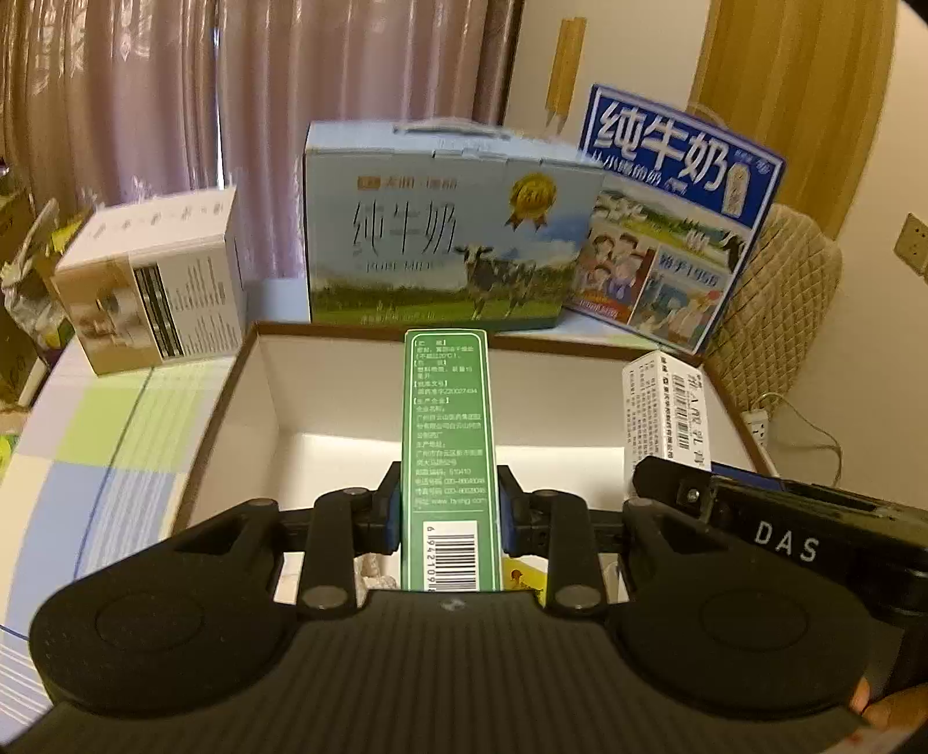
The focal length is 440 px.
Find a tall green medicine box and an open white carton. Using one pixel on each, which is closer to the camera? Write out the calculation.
Tall green medicine box: pixel (447, 418), depth: about 13.9 cm
Open white carton: pixel (348, 383), depth: about 30.7 cm
Compare the depths: 13.9 < 30.7
Closer to the camera: tall green medicine box
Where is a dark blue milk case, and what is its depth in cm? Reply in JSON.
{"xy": [673, 221], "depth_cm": 41.7}
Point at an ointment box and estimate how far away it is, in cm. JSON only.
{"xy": [667, 406], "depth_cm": 18.4}
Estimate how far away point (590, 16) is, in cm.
58.0
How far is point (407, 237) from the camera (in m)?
0.370
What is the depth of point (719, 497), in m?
0.124
